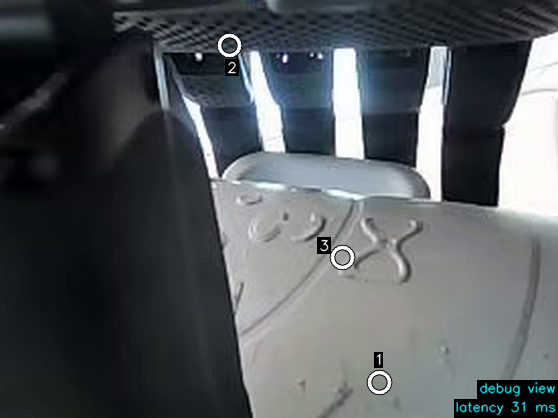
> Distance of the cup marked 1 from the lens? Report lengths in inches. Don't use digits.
three inches
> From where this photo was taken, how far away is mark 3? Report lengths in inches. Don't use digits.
four inches
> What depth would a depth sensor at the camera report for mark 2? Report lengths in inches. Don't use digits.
three inches
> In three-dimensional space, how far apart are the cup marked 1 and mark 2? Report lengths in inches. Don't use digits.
two inches
